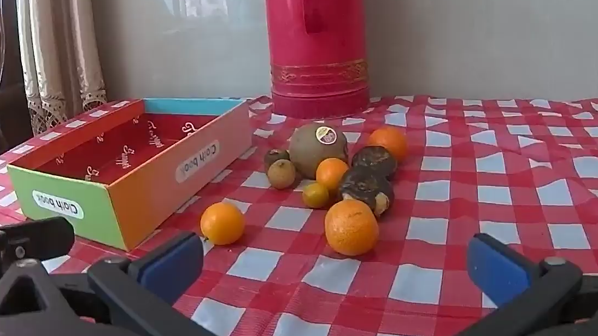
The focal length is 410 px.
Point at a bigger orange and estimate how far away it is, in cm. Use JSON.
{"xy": [351, 224], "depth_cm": 25.7}
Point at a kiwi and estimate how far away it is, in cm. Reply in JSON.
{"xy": [314, 142], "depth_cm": 39.7}
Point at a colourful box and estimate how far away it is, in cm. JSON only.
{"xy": [107, 187], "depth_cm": 25.6}
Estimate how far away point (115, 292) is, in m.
0.068
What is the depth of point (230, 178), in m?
0.404
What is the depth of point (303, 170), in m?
0.393
